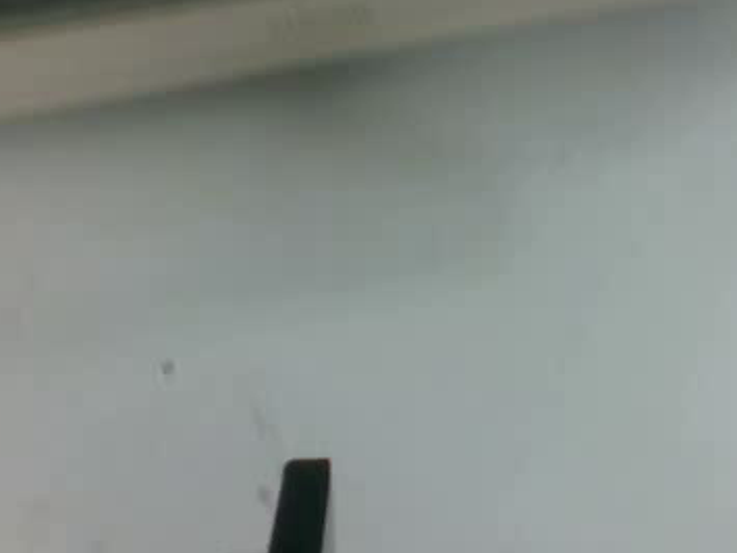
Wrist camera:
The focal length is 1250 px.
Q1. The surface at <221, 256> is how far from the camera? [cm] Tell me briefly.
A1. 53 centimeters, roughly.

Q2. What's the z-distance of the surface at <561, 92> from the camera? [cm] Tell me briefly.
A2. 55 centimeters, roughly.

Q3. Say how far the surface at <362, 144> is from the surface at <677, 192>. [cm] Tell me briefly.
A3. Around 14 centimeters, point to point.

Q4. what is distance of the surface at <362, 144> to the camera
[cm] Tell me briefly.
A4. Around 55 centimeters.

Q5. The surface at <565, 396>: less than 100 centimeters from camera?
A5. yep

